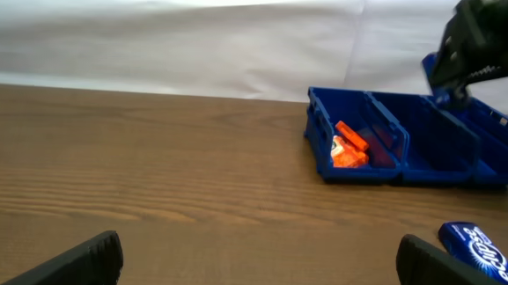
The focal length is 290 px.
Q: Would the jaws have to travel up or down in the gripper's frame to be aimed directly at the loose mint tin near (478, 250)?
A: down
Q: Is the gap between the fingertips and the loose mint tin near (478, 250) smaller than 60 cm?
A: yes
